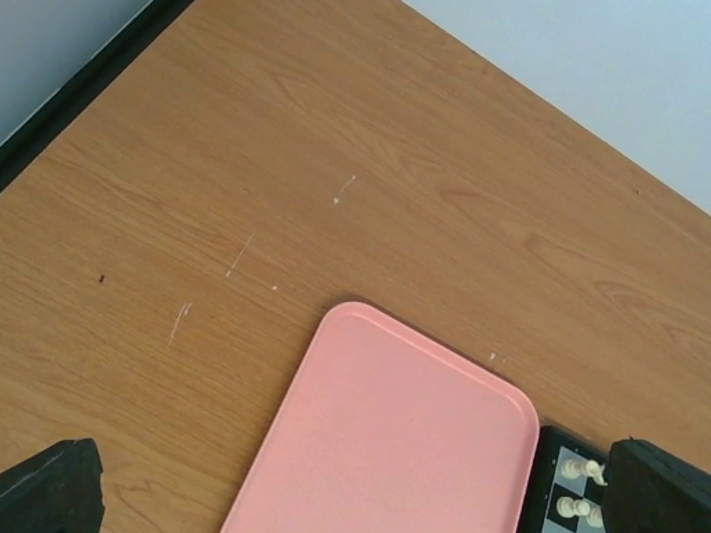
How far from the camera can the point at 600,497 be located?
47.5cm

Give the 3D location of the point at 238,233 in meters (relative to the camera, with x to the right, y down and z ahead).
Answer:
(-0.100, -0.028, 0.465)

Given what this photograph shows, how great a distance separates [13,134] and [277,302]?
285 mm

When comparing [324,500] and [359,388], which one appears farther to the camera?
[359,388]

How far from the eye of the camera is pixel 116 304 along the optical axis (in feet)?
1.342

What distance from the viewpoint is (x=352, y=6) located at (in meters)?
0.614

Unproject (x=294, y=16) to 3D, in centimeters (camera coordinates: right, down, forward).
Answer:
(-6.5, -26.5, 57.9)

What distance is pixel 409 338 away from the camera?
481mm

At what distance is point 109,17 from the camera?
52.7cm

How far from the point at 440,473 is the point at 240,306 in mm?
215

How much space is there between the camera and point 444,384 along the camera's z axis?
47.8 cm

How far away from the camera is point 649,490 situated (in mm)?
81

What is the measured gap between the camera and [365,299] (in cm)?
48.4

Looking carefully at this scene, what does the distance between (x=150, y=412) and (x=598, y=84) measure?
573mm

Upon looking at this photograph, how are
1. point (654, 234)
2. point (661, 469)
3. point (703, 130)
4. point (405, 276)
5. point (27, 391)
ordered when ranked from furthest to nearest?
point (654, 234) → point (703, 130) → point (405, 276) → point (27, 391) → point (661, 469)

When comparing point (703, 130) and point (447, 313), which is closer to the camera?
point (447, 313)

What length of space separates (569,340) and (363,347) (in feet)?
0.733

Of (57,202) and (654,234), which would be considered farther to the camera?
(654,234)

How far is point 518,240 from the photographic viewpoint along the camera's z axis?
1.871ft

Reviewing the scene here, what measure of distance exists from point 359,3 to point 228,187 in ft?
0.961

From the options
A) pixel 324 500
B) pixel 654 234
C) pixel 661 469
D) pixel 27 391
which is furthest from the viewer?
pixel 654 234

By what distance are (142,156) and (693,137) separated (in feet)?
1.929

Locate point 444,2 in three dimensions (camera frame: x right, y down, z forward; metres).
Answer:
(0.101, -0.300, 0.621)
